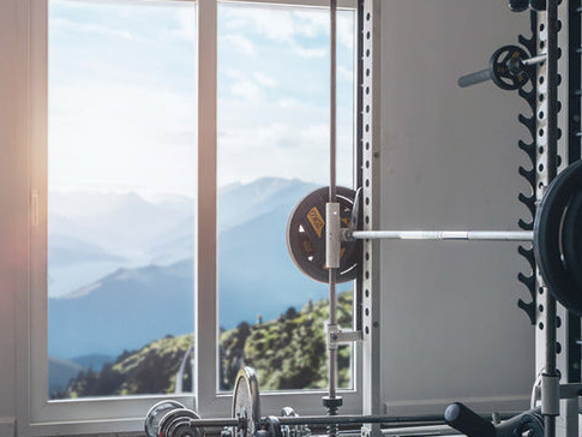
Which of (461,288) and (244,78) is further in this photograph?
(244,78)

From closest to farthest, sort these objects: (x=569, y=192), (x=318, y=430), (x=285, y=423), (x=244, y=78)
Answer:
(x=569, y=192) → (x=285, y=423) → (x=318, y=430) → (x=244, y=78)

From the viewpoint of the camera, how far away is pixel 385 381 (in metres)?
3.43

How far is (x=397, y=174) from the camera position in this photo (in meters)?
3.46

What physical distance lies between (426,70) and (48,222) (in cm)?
334

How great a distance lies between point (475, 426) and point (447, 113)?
178 cm

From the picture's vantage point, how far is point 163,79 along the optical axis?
0.42 m

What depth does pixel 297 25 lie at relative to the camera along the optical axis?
4.56 metres

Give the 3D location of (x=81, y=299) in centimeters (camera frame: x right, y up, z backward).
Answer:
(-7, -3, -30)

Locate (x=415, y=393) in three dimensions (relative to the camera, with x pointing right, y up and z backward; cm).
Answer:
(49, -70, -347)

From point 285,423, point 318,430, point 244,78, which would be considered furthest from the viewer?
point 244,78

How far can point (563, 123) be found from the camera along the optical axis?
1795 millimetres

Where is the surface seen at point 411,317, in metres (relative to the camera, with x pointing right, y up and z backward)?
(0.47, -0.40, -3.49)

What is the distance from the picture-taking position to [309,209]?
280cm

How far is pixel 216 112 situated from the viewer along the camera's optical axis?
323cm

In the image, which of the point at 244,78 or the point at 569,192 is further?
the point at 244,78

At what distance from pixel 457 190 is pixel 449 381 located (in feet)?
2.53

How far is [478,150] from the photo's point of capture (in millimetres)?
3581

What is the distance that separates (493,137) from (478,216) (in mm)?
333

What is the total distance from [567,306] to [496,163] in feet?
6.81

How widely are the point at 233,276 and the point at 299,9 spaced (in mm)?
1537

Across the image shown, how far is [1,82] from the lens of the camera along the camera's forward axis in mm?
379

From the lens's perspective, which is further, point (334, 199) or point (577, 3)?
point (334, 199)
